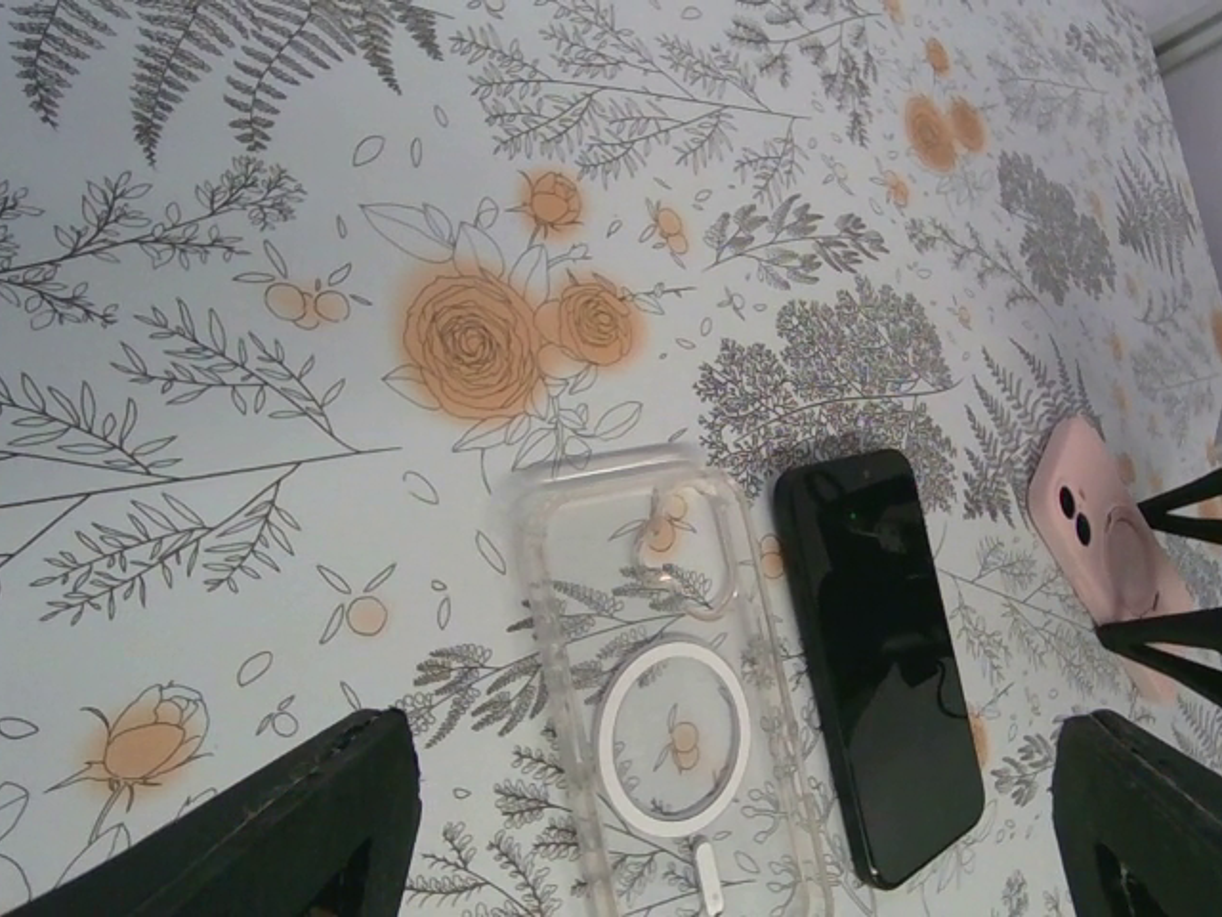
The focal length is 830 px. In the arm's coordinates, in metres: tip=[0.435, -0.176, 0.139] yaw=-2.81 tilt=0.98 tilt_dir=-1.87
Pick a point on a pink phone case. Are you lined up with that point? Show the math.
Pink phone case: at (1093, 530)
Where the gripper would land if lowered straight down: (375, 734)
Offset right in the image ≈ 0.347 m
Offset up in the image ≈ 0.093 m
Image right, in the arm's axes = (cos(yaw), sin(yaw)) = (cos(-2.81), sin(-2.81)) = (-0.946, -0.326)
Image up, in the arm's axes = (-sin(yaw), cos(yaw)) = (0.326, -0.946)
Move = offset right × image right + offset up × image up = 0.347 × (-0.946, -0.326) + 0.093 × (0.326, -0.946) = (-0.298, -0.201) m
Goal = tip + move = (0.435, -0.176) + (-0.298, -0.201) = (0.137, -0.377) m
Distance to move = √((-0.298)² + (-0.201)²) = 0.359 m
Lined up (within 0.02 m)? 0.359 ≥ 0.02, so no
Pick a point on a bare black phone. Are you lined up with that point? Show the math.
Bare black phone: at (863, 581)
Where the gripper would land if lowered straight down: (375, 734)
Offset right in the image ≈ 0.161 m
Offset up in the image ≈ 0.049 m
Image right, in the arm's axes = (cos(yaw), sin(yaw)) = (cos(-2.81), sin(-2.81)) = (-0.946, -0.326)
Image up, in the arm's axes = (-sin(yaw), cos(yaw)) = (0.326, -0.946)
Move = offset right × image right + offset up × image up = 0.161 × (-0.946, -0.326) + 0.049 × (0.326, -0.946) = (-0.136, -0.099) m
Goal = tip + move = (0.435, -0.176) + (-0.136, -0.099) = (0.299, -0.275) m
Distance to move = √((-0.136)² + (-0.099)²) = 0.168 m
Lined up (within 0.02 m)? 0.168 ≥ 0.02, so no
